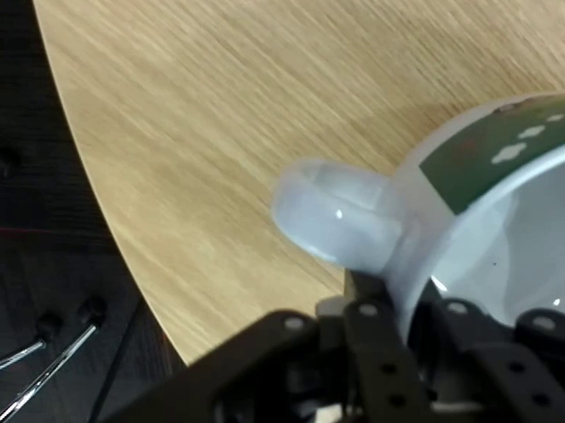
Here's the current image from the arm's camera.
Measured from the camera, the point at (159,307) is 27.2 cm away.
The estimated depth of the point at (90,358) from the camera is 133.4 cm.
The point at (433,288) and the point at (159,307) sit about 17.0 cm from each other.
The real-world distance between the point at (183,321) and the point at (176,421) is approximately 19.0 cm.
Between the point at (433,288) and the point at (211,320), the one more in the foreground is the point at (433,288).
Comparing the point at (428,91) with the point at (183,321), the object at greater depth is the point at (183,321).
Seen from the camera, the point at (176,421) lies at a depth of 8.8 cm.
